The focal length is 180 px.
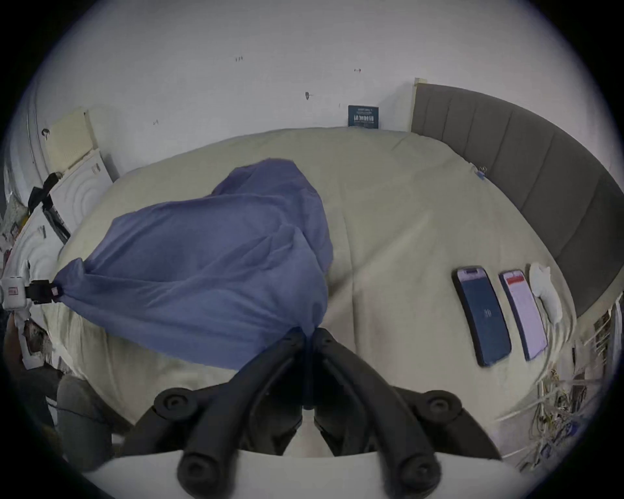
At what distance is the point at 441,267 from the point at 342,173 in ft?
0.960

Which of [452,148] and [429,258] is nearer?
[429,258]

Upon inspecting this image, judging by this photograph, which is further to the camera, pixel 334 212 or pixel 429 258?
pixel 334 212

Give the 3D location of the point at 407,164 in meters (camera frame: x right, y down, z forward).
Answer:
(0.259, -0.232, 0.424)

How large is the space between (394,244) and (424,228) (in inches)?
3.00

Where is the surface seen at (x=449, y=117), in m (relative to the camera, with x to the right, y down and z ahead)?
(0.542, -0.521, 0.465)

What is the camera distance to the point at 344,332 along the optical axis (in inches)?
7.31

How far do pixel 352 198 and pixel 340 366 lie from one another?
310 mm

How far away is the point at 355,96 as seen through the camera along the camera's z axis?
0.755 meters

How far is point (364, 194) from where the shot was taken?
1.112 ft

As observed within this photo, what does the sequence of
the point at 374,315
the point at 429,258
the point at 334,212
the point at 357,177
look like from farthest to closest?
the point at 357,177 > the point at 334,212 > the point at 429,258 > the point at 374,315

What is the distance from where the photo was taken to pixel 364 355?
16.7 cm

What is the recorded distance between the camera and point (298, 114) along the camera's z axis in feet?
2.723

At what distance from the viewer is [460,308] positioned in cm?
18.6

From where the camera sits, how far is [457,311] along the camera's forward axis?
0.184 metres

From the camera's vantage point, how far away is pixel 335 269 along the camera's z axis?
237mm

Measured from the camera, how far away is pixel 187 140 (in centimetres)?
84.5

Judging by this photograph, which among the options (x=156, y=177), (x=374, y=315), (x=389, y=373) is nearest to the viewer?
(x=389, y=373)

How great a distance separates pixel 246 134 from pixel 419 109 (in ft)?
3.120

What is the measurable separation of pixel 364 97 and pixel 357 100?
0.143 ft

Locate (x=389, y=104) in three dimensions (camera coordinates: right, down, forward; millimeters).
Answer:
(437, -820, 769)

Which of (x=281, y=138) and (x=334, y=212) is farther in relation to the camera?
(x=281, y=138)

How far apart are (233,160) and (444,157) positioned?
0.698 metres
